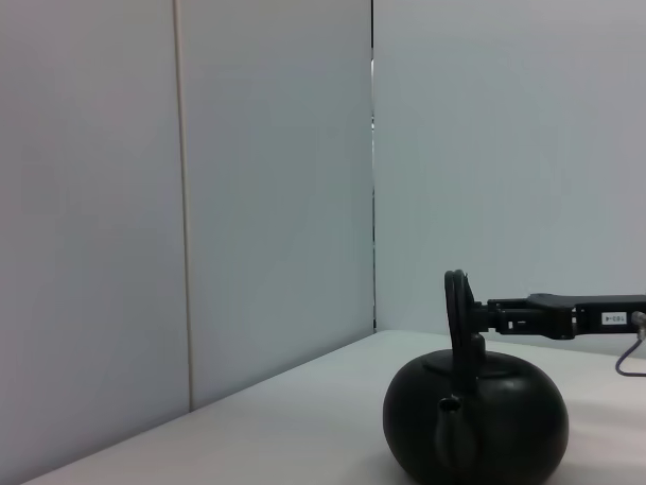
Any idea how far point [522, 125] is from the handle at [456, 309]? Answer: roughly 48.5 centimetres
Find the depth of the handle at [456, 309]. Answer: Roughly 44.6 centimetres.
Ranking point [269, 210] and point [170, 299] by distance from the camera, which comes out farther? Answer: Point [269, 210] is further away.
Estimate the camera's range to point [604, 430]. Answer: Maybe 57.5 centimetres.
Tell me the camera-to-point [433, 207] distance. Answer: Roughly 93.3 centimetres from the viewpoint.
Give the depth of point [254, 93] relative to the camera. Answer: Close to 71.9 centimetres.
